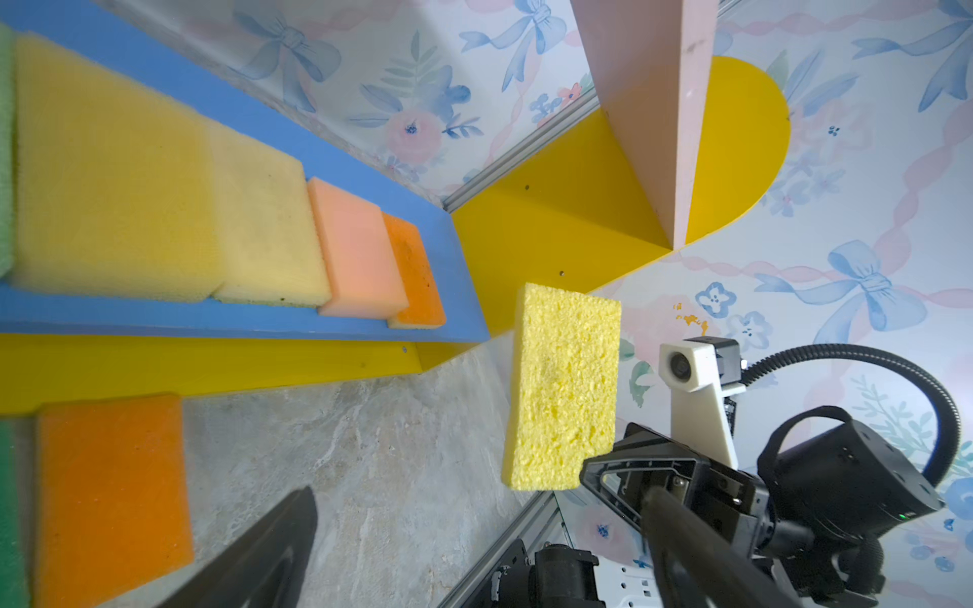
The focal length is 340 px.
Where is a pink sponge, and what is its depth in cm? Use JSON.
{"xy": [356, 245], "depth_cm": 27.8}
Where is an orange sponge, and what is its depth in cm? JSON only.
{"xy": [423, 315], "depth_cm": 33.6}
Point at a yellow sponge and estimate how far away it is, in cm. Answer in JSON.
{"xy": [569, 326], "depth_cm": 22.9}
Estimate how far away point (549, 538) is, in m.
0.69
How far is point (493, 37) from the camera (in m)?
0.60
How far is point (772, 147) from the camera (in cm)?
33.7
